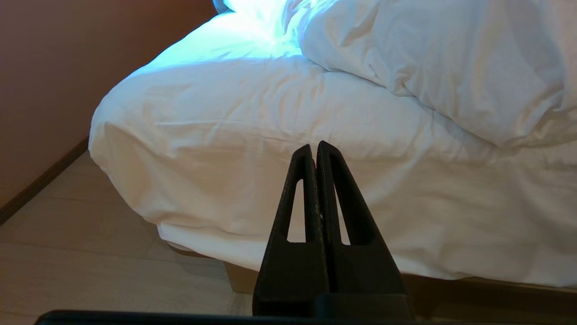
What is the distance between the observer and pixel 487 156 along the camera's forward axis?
372mm

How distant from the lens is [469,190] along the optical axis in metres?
0.402

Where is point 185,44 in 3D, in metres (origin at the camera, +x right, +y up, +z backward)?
(-0.228, 0.268, -0.646)

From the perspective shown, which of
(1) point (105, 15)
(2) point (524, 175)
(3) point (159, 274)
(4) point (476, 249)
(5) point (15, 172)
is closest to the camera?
(2) point (524, 175)

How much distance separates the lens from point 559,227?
0.398 m

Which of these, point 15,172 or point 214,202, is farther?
point 15,172

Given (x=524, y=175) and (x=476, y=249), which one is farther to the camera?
(x=476, y=249)

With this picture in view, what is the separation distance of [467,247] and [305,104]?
32.2 cm

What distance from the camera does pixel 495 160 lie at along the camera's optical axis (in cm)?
37.2

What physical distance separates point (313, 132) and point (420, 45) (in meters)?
0.181

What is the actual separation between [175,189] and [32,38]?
42.87 inches

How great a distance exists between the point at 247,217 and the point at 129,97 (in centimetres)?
27.6

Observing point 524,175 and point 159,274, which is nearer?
point 524,175

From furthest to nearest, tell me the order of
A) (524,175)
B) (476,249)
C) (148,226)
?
(148,226) > (476,249) > (524,175)

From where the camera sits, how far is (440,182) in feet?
1.319

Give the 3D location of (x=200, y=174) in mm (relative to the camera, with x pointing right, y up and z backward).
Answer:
(-142, -11, -475)

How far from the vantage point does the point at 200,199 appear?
505 millimetres

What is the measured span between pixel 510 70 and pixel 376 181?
0.198 metres

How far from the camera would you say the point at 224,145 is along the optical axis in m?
0.439

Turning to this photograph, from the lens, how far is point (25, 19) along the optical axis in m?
1.067

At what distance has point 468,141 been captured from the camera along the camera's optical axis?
1.228ft

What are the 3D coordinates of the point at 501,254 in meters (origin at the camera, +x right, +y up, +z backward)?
(0.316, -0.131, -0.437)

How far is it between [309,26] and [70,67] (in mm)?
1234
